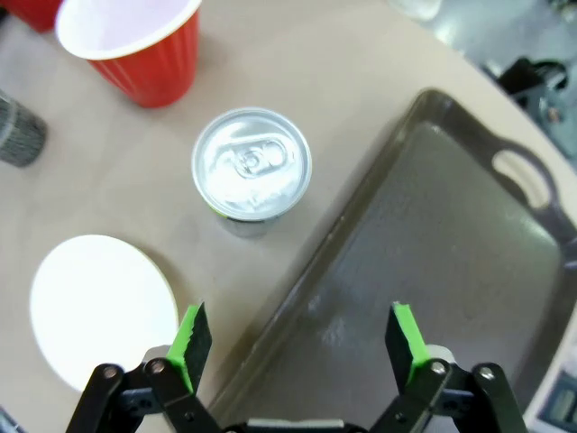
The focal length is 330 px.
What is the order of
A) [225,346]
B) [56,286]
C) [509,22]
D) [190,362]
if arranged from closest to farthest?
[190,362] < [56,286] < [225,346] < [509,22]

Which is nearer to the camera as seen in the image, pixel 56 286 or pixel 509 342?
pixel 56 286

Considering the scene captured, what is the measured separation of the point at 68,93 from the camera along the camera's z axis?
236mm

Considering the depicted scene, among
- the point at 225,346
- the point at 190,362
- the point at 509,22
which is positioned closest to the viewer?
the point at 190,362

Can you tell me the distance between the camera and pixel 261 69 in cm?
26.2

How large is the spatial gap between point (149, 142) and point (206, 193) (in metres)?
0.149

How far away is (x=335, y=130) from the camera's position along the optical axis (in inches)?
10.38

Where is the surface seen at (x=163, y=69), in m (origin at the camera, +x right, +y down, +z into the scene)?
(-0.084, -0.101, 0.185)

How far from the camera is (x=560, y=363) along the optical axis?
0.911 ft

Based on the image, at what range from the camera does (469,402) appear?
82 millimetres

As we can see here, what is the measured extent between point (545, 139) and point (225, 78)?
1.190 ft

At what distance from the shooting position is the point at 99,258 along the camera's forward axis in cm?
18.4

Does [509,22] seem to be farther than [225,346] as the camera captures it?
Yes

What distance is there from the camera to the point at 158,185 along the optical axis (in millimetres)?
240

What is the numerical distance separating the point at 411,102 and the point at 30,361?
0.427m

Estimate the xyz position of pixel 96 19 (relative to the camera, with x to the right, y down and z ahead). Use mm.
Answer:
(-116, -121, 141)

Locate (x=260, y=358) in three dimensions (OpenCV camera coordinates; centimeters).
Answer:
(-2.4, 10.0, 22.8)

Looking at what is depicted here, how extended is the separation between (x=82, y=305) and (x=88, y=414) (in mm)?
144

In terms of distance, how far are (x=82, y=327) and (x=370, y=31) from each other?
358 millimetres

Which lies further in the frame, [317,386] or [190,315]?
[317,386]

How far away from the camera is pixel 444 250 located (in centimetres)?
26.2

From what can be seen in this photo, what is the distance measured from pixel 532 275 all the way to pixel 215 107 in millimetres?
348

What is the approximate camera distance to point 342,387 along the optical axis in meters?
0.239
